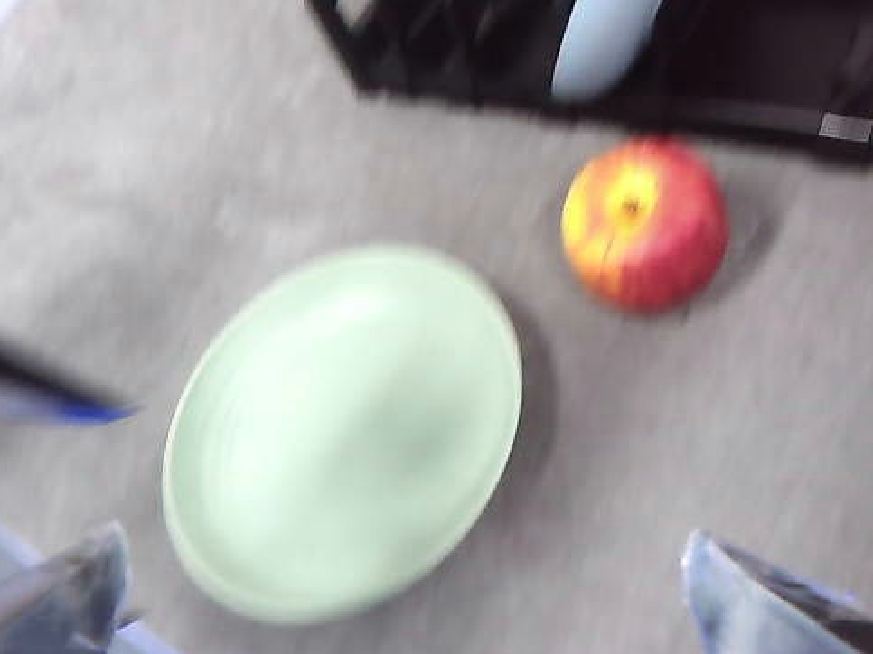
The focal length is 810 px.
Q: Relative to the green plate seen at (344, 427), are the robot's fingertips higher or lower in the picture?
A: The robot's fingertips are lower in the picture.
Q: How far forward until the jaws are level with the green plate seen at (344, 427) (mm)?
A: Approximately 287 mm.
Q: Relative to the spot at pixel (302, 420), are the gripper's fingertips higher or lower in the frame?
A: In the frame, the gripper's fingertips appear lower than the spot at pixel (302, 420).
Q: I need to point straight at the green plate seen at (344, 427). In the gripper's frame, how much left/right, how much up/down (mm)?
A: The sideways and vertical offset from the gripper's axis to the green plate seen at (344, 427) is 36 mm left and 101 mm down.
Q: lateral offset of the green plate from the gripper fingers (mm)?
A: For the green plate: 36 mm left.
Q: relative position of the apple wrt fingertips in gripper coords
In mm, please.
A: I'd say 100 mm right, 19 mm up and 239 mm forward.
